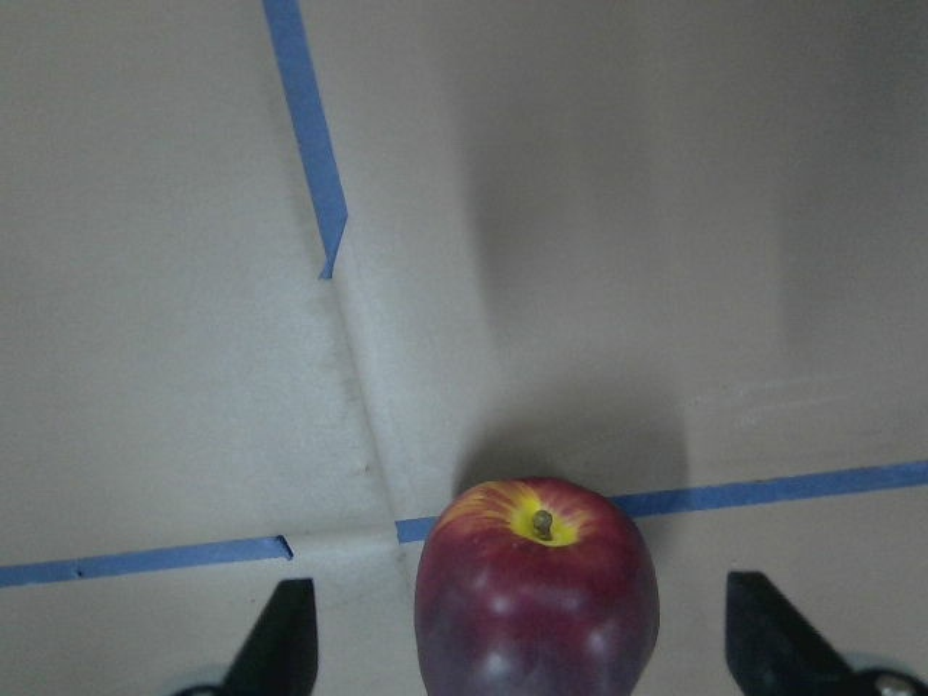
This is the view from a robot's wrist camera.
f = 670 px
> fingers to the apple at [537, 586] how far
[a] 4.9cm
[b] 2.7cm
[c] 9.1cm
b
